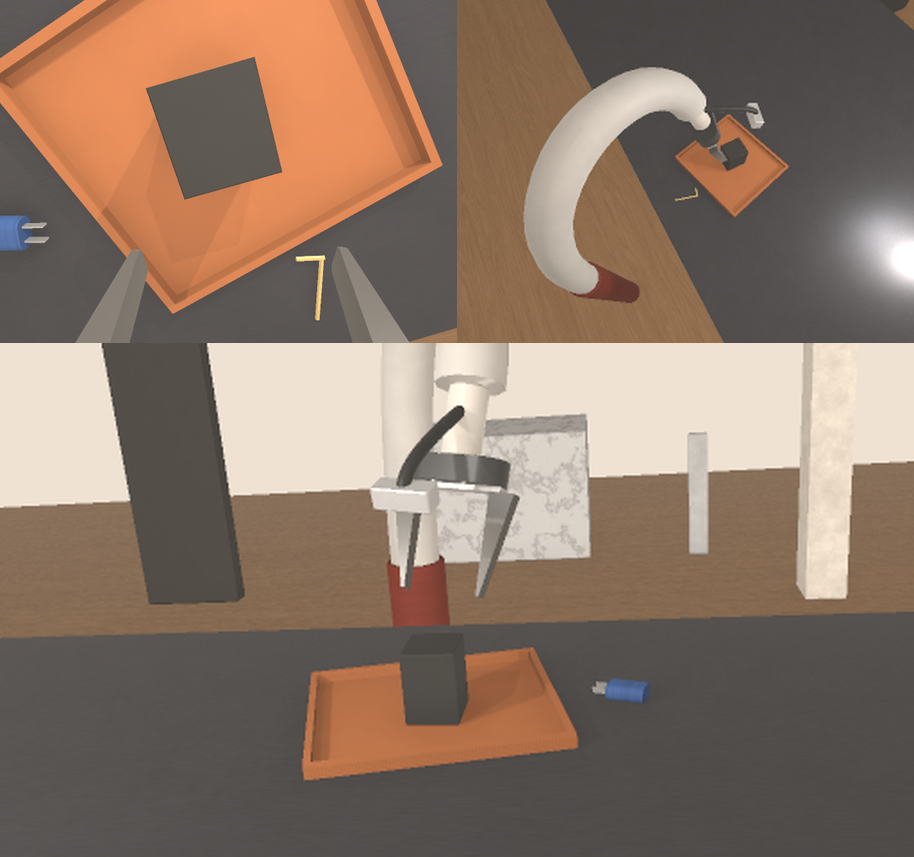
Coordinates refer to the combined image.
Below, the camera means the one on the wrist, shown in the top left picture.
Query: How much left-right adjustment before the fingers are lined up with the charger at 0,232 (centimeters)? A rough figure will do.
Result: Left by 18 cm
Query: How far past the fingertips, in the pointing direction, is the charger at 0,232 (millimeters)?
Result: About 68 mm
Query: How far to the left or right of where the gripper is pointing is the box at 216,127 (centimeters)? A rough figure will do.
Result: Left by 1 cm
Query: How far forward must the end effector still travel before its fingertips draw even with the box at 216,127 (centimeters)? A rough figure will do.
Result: About 5 cm
